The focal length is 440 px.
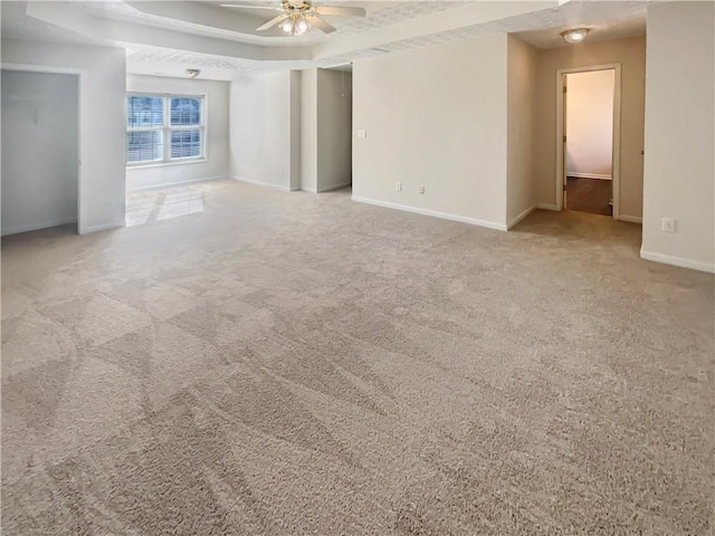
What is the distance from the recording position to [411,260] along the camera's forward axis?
4.57m

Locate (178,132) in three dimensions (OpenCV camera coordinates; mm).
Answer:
(-3922, -2969, 9586)

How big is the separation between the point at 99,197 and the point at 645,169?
6.45 m

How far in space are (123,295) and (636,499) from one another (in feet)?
12.0

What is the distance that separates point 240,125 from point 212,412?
8924mm

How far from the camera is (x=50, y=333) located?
2.96 m

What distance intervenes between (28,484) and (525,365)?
244cm

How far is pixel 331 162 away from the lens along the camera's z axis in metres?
8.89

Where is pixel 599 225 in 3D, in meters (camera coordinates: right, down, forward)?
(3.36, -0.60, 6.09)

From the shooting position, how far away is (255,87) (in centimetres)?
926

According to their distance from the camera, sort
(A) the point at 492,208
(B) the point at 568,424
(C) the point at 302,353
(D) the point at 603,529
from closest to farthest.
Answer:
(D) the point at 603,529 → (B) the point at 568,424 → (C) the point at 302,353 → (A) the point at 492,208

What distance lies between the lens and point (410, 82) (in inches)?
253

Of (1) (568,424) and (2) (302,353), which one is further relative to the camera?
(2) (302,353)

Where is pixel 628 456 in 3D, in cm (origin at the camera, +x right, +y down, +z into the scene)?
(114, 79, 184)

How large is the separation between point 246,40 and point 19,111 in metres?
3.15

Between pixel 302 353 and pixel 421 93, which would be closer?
pixel 302 353

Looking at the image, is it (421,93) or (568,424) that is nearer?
(568,424)

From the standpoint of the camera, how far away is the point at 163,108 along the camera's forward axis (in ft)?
30.2

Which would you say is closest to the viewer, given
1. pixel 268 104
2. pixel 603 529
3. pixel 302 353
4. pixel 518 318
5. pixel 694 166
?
pixel 603 529

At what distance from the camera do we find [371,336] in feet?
9.62

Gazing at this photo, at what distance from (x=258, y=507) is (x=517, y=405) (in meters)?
1.32

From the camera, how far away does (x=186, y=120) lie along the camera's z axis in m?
9.70

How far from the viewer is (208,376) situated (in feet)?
8.06
